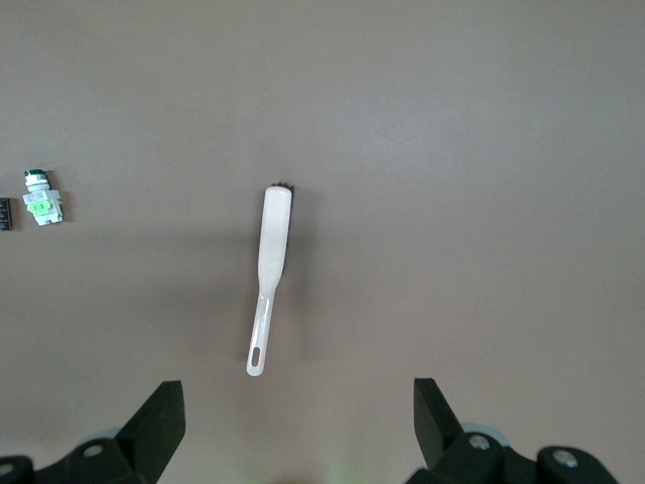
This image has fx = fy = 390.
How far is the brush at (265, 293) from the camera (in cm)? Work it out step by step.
Real span: about 30.6 cm
Endpoints: (255, 375), (280, 183)
Apparent span = sqrt((280 - 255)^2 + (375 - 183)^2) = 194 px
Distance from the camera = focal length * real span / apparent span = 390 * 30.6 / 194 = 61.5 cm
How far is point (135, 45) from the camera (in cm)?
57.6
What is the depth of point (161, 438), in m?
0.131
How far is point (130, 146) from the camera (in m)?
0.602
